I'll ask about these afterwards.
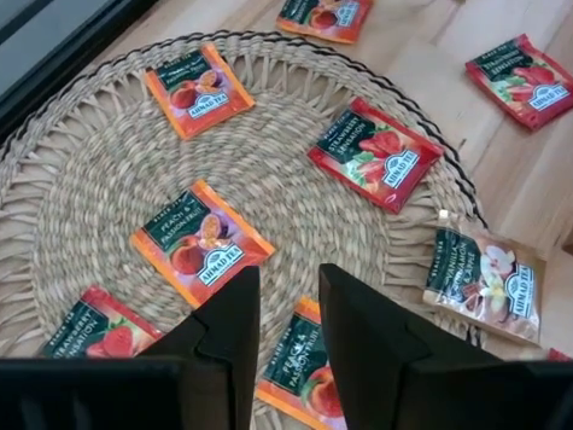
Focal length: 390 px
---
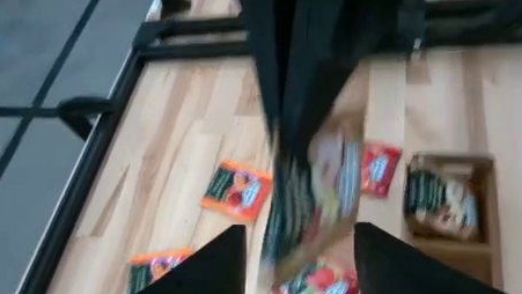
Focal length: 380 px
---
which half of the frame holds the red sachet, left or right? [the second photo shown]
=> right
